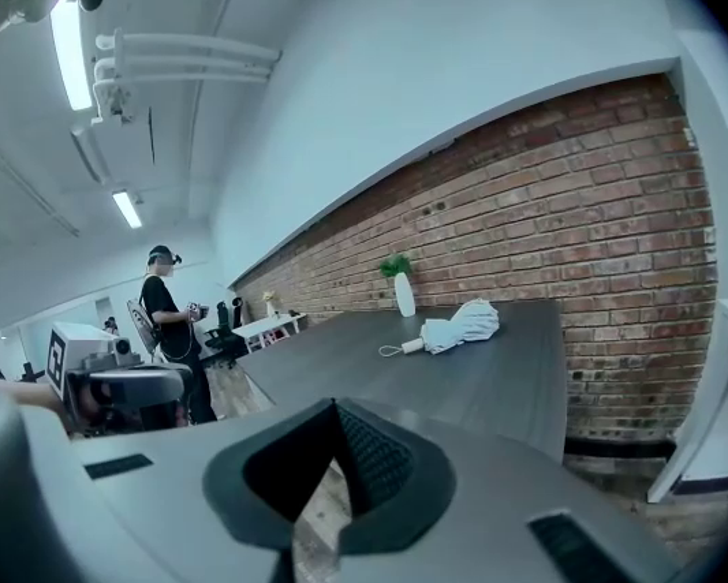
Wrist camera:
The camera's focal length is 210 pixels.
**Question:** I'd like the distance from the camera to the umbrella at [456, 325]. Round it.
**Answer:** Somewhere near 57 centimeters.

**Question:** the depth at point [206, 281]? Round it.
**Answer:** 366 centimeters from the camera.

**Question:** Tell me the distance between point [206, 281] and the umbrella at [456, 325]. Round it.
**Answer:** Around 477 centimeters.

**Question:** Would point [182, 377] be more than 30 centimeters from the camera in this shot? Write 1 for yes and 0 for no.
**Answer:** 0

